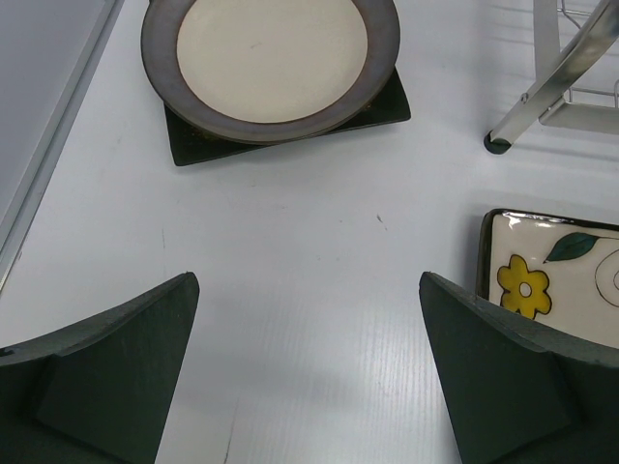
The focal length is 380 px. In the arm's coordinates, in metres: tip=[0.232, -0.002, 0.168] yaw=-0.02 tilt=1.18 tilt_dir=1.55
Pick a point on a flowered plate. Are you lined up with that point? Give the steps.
Flowered plate: pixel (548, 268)
Spot straight below the gripper: (312, 318)
Error right in the image ≈ 0.184 m
Error up in the image ≈ 0.035 m
Image right, in the arm's axes = (cos(yaw), sin(yaw)) = (cos(-0.02), sin(-0.02)) = (1.000, -0.020)
Image up, in the arm's axes = (-sin(yaw), cos(yaw)) = (0.020, 1.000)
Move = error right × image right + error up × image up = 0.184 × (1.000, -0.020) + 0.035 × (0.020, 1.000) = (0.185, 0.031) m
New position = tip + move = (0.232, -0.002) + (0.185, 0.031) = (0.417, 0.029) m
Length of the move = √(0.185² + 0.031²) = 0.188 m
Lined up (within 0.02 m)? 0.188 ≥ 0.02, so no
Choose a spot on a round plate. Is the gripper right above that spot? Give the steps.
Round plate: pixel (164, 48)
Spot straight below the gripper: (312, 318)
Error right in the image ≈ -0.129 m
Error up in the image ≈ 0.227 m
Image right, in the arm's axes = (cos(yaw), sin(yaw)) = (cos(-0.02), sin(-0.02)) = (1.000, -0.020)
Image up, in the arm's axes = (-sin(yaw), cos(yaw)) = (0.020, 1.000)
Move = error right × image right + error up × image up = -0.129 × (1.000, -0.020) + 0.227 × (0.020, 1.000) = (-0.124, 0.230) m
New position = tip + move = (0.232, -0.002) + (-0.124, 0.230) = (0.108, 0.228) m
Length of the move = √((-0.124)² + 0.230²) = 0.261 m
Lined up (within 0.02 m)? 0.261 ≥ 0.02, so no
